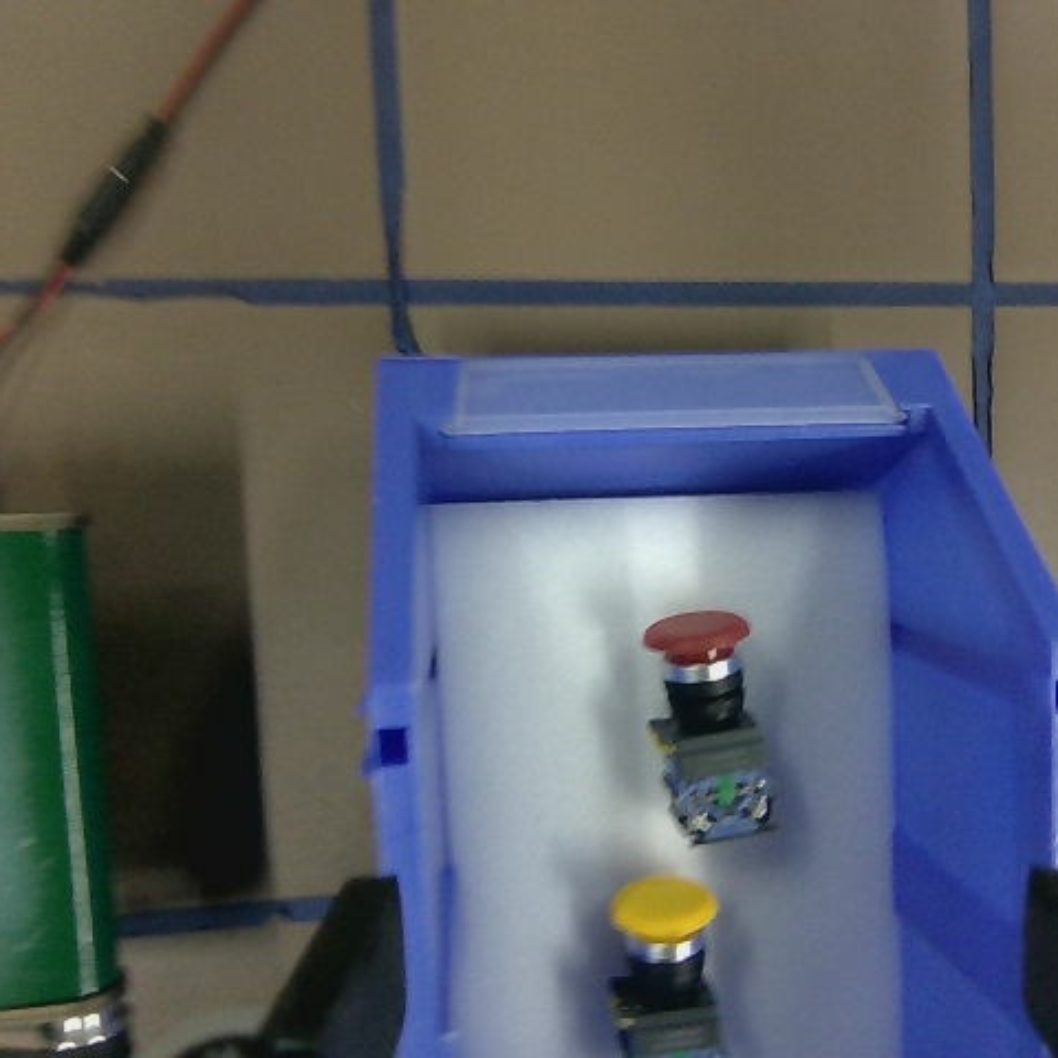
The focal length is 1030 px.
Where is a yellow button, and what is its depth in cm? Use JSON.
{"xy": [664, 909], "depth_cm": 36.6}
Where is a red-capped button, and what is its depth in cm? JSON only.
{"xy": [699, 638], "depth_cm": 35.2}
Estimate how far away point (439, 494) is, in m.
0.360
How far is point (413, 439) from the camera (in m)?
0.321
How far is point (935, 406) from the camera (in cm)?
35.0
